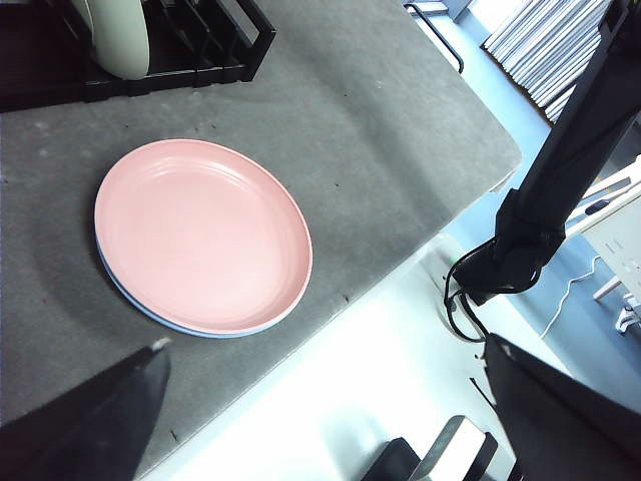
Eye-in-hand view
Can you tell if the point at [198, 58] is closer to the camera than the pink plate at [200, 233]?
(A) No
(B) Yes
(A) No
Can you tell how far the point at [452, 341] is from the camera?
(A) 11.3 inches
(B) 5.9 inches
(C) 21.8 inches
(C) 21.8 inches
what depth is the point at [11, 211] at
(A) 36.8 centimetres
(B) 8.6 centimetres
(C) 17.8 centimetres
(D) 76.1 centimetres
(A) 36.8 centimetres
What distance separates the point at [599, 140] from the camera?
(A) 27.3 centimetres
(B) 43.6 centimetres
(B) 43.6 centimetres
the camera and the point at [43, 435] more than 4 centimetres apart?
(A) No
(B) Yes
(B) Yes
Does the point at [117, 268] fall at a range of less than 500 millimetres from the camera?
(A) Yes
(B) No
(A) Yes
